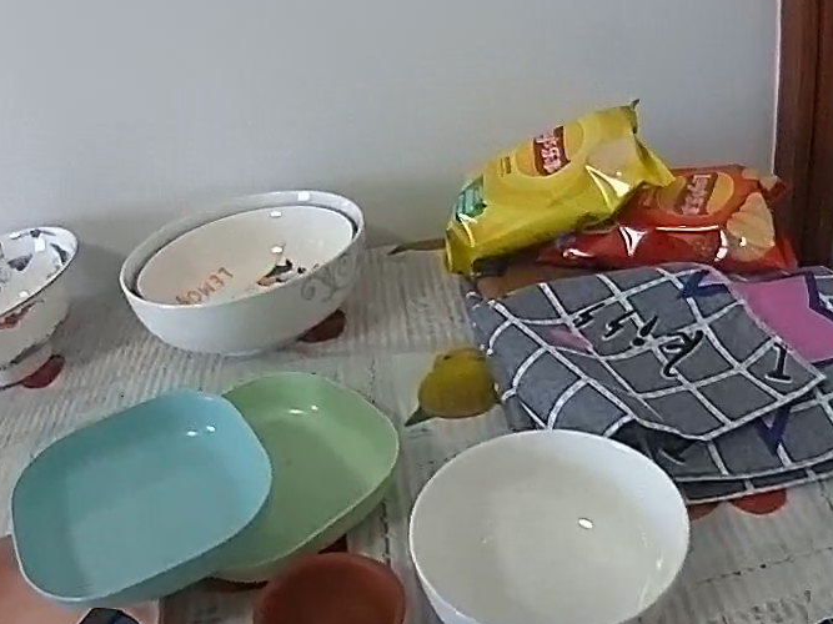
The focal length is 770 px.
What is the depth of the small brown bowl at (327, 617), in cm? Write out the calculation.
Physical span: about 7.1 cm
Edges: (252, 619), (404, 619)
Span in pixels = 404 - 252 = 152 px
Distance = focal length * physical span / span in pixels = 770 * 7.1 / 152 = 36.0 cm
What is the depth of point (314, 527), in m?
0.415
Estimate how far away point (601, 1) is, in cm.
62.0
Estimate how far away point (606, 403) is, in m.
0.391
